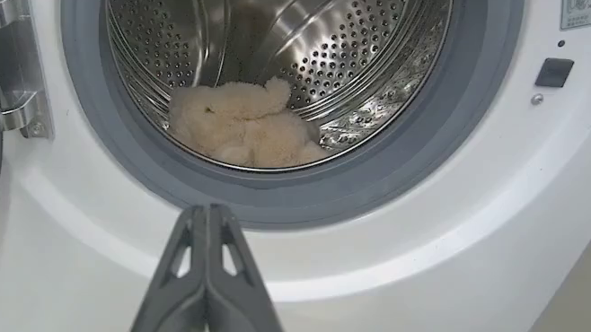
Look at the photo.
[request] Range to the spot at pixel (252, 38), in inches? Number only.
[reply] 28.1
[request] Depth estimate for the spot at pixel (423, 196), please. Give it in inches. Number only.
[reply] 16.7
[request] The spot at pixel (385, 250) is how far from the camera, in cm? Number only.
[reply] 45.1
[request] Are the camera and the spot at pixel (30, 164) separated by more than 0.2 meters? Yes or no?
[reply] Yes
